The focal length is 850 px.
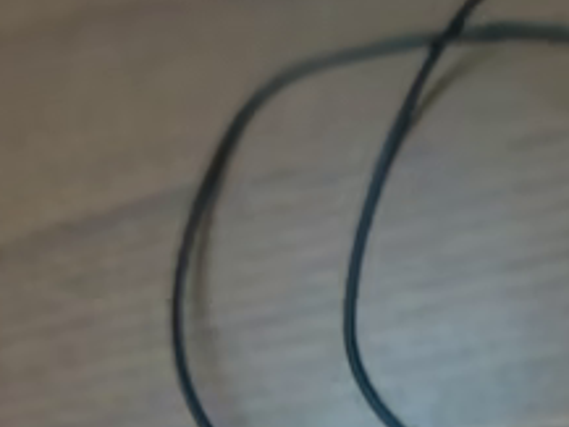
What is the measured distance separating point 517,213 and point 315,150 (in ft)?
0.295

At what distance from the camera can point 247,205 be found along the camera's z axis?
368mm

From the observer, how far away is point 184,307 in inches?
14.10

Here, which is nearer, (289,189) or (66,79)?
(289,189)

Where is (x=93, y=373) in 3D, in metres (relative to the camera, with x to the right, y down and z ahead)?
(-0.079, 0.067, 0.357)

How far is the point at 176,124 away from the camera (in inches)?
15.28

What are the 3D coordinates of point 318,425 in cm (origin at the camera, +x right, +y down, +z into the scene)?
(1.4, 8.4, 33.1)

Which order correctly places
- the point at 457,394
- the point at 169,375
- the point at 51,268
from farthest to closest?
the point at 51,268 > the point at 169,375 > the point at 457,394

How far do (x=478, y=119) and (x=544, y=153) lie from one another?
31 millimetres

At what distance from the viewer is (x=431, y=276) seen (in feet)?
1.122

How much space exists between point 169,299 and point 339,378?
0.080 m

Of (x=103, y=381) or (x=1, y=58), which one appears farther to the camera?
(x=1, y=58)

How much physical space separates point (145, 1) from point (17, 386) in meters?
0.187

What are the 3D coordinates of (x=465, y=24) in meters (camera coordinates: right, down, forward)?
(0.080, -0.083, 0.376)

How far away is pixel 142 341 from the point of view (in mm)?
357

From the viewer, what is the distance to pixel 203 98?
0.390 metres

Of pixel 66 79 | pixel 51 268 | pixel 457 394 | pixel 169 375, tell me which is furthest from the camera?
pixel 66 79

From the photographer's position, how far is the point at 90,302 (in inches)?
14.48

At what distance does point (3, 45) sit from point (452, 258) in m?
0.238

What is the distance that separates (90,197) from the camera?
15.14 inches

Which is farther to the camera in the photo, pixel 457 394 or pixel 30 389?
pixel 30 389

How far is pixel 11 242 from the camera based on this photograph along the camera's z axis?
1.263 ft

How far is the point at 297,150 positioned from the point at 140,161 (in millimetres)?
71
